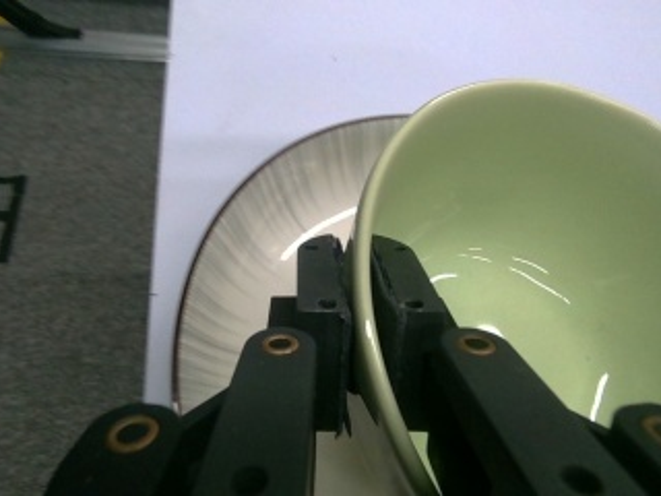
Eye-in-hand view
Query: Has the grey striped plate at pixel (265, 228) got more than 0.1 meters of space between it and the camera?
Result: yep
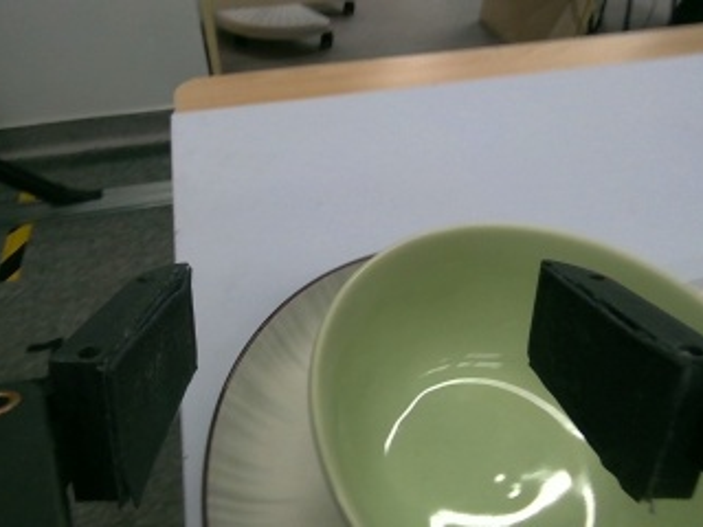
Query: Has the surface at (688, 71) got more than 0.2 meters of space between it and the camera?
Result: yep
